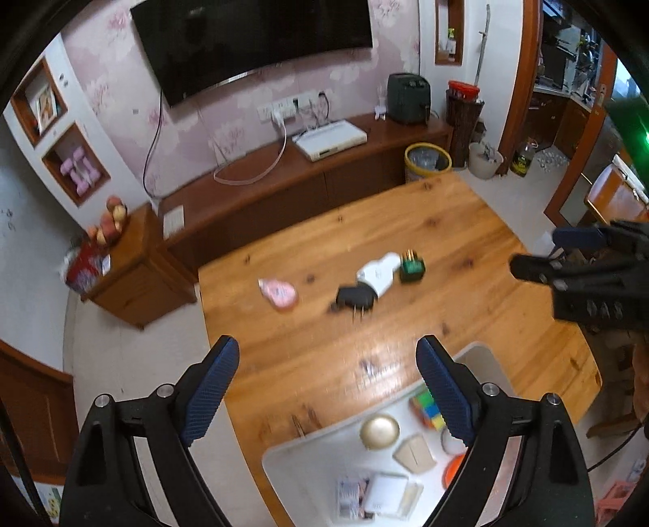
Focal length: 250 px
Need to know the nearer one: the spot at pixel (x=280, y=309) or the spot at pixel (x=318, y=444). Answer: The spot at pixel (x=318, y=444).
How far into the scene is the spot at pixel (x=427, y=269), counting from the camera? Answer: 16.4 inches.
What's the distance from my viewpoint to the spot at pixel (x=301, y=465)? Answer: 10.8 inches.
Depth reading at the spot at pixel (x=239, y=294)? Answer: 17.2 inches.
